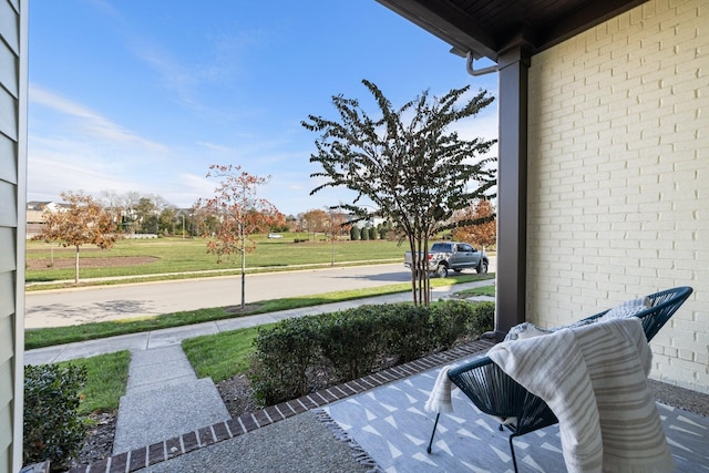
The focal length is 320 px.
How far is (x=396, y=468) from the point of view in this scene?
1.52 m

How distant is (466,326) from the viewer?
342cm

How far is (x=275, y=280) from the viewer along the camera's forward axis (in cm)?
1007

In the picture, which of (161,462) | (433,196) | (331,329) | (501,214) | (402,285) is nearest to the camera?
(161,462)

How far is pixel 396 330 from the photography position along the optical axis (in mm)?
2842

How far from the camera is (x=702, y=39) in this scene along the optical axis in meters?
2.22

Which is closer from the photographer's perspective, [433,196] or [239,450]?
[239,450]

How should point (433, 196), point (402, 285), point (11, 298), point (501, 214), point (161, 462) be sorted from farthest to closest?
point (402, 285) > point (433, 196) > point (501, 214) > point (161, 462) > point (11, 298)

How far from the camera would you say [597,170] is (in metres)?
2.71

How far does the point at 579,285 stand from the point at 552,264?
0.28m

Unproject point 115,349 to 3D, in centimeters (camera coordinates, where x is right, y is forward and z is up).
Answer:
(-300, 404, -142)

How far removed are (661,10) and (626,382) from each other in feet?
9.39

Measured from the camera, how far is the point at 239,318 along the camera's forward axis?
554cm

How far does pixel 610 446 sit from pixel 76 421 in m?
2.50

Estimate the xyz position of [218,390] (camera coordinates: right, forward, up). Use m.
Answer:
(-1.19, 2.81, -1.35)

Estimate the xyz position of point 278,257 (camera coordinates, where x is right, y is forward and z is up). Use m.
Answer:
(-3.72, 15.77, -1.03)

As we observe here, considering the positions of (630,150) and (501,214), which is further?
(501,214)

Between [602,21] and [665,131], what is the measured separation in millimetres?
1094

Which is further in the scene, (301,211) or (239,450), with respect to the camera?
(301,211)

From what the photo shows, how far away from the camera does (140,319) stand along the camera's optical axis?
5449 mm

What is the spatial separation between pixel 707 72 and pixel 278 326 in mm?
3535

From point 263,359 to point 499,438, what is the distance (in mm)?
1556

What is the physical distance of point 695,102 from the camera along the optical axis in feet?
7.38
